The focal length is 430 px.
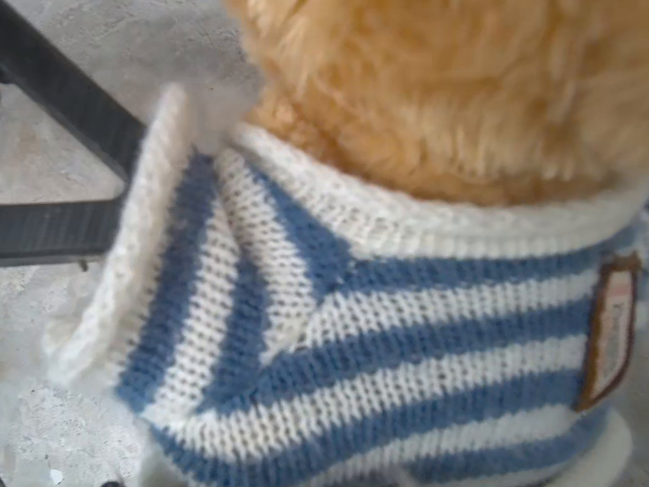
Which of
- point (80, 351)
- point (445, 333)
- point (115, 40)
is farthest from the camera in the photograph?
point (115, 40)

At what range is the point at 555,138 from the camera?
2.88 inches

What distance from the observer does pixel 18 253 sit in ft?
0.24

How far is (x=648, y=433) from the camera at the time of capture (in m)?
0.17

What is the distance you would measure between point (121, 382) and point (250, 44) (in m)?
0.06

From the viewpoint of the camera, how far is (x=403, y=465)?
8.3 cm

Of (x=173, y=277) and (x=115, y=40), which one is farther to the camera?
(x=115, y=40)

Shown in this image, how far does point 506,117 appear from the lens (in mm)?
70

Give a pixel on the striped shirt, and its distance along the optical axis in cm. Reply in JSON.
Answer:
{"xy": [385, 325], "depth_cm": 7.7}

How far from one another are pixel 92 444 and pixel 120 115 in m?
0.19

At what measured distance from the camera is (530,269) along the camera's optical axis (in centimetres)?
8.3

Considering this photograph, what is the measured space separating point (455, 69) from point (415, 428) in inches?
2.21

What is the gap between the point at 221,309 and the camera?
0.227 feet

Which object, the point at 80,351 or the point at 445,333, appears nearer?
the point at 80,351

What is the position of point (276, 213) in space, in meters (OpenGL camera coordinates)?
(-0.009, 0.005, -0.076)

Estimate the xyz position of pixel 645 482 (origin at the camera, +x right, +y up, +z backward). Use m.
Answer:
(0.106, -0.076, -0.167)

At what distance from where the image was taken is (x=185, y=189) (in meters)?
0.07

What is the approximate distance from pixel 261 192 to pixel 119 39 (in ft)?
0.84
